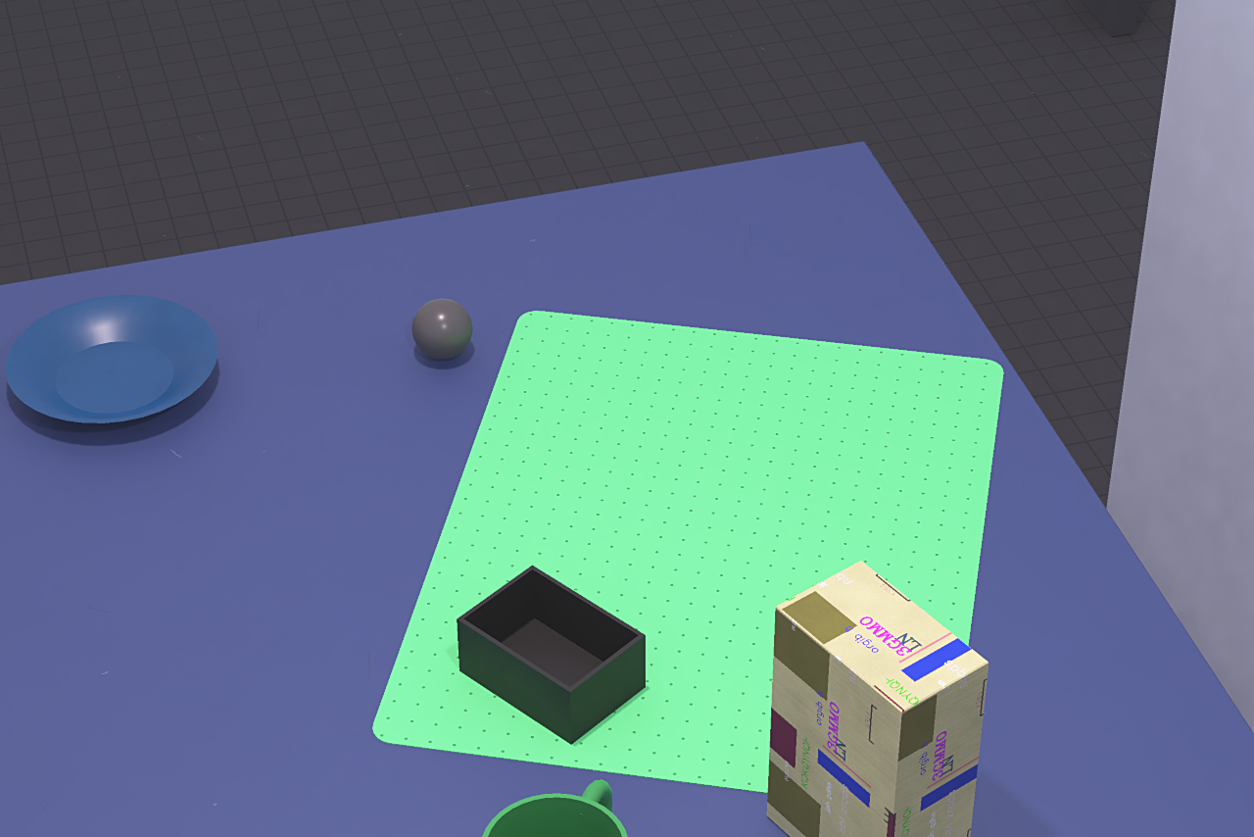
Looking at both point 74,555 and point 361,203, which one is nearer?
point 74,555

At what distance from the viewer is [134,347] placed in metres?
1.987

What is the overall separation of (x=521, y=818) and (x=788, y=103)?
2.013 metres

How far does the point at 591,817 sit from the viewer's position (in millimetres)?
1551

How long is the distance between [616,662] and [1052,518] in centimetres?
33.9

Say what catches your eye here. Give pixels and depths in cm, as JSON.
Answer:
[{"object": "box", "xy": [871, 714], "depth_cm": 149.6}, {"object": "ball", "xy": [442, 328], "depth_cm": 195.3}]

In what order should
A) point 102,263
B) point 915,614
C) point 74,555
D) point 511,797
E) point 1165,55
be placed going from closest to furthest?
point 915,614
point 511,797
point 74,555
point 102,263
point 1165,55

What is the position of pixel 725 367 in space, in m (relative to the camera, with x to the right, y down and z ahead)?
(0.069, -0.036, 1.973)

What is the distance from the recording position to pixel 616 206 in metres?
2.131

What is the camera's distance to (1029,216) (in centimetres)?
326.2

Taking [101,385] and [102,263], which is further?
[102,263]

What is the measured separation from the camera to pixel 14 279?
316.8 cm

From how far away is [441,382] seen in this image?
196.1 centimetres

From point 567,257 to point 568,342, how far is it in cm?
10.6

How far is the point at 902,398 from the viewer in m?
1.945

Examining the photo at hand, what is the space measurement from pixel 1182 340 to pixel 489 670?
84.9cm

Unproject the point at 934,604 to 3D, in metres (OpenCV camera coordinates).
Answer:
(0.195, 0.118, 1.780)

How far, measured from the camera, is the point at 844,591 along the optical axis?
60.74 inches
